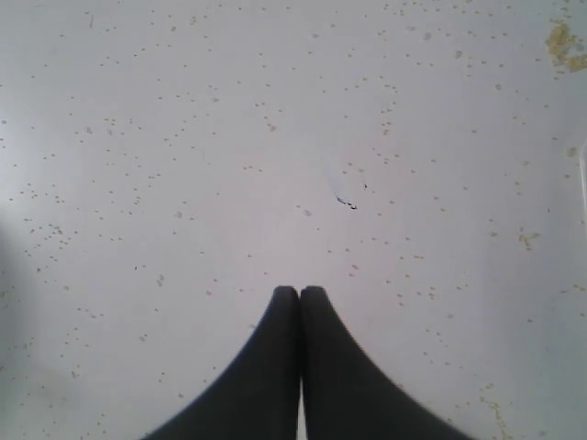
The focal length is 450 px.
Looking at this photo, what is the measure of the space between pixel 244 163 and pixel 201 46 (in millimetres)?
98

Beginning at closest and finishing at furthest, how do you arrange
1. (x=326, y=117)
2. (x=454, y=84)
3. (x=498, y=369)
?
1. (x=498, y=369)
2. (x=454, y=84)
3. (x=326, y=117)

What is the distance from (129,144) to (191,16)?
109mm

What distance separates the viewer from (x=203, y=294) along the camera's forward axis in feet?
1.055

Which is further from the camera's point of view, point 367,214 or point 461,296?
point 367,214

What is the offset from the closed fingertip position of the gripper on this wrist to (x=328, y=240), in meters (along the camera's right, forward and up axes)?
(0.023, 0.177, 0.005)

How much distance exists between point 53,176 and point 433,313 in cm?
31.0

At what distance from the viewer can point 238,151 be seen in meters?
0.323

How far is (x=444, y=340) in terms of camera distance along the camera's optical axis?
0.883 feet

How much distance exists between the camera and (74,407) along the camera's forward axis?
34.7 cm

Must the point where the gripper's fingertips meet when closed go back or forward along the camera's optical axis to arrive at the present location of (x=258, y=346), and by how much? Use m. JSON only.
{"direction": "back", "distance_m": 0.034}

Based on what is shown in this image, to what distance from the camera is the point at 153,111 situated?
13.74 inches

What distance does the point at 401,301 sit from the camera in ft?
0.915

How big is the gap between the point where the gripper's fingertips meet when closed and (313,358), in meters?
0.037

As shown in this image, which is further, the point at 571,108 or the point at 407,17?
the point at 407,17

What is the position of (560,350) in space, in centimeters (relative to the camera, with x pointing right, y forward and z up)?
(14.8, 25.0, -8.3)

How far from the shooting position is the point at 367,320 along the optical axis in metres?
0.284

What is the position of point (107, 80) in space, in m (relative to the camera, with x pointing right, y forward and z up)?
(-0.148, 0.366, 0.096)

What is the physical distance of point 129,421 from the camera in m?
0.331

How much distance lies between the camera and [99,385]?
342 millimetres

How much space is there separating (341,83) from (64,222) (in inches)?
9.61

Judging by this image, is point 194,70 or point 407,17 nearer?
point 407,17

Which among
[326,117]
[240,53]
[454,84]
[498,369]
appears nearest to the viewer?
[498,369]

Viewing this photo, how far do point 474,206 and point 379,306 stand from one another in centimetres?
8.4

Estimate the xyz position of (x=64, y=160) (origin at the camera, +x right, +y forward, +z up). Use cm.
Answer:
(-18.5, 37.1, 3.2)

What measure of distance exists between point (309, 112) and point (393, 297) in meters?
0.134

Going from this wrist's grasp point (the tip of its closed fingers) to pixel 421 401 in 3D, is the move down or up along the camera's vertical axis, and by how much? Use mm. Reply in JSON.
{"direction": "down", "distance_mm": 88}
